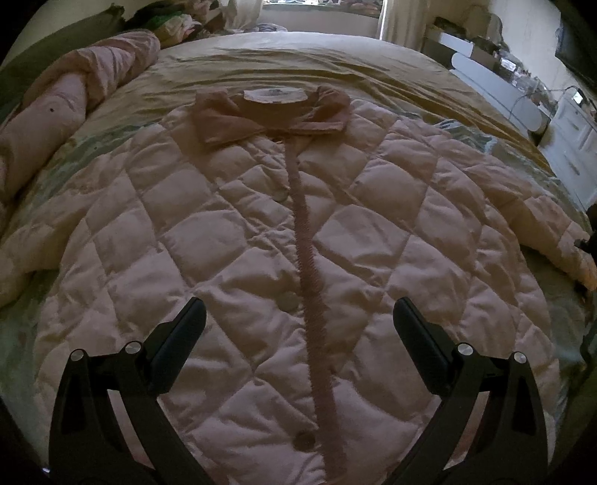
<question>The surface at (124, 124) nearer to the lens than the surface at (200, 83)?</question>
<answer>yes</answer>
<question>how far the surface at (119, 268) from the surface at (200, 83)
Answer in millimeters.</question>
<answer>around 500 mm</answer>
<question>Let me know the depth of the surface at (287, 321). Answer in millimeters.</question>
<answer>around 139 mm</answer>
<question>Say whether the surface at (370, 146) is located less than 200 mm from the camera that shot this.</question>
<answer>no</answer>
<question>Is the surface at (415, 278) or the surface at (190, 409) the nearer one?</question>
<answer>the surface at (190, 409)</answer>
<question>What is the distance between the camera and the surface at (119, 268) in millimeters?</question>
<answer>around 152 mm</answer>
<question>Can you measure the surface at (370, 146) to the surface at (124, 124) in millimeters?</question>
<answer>around 492 mm</answer>
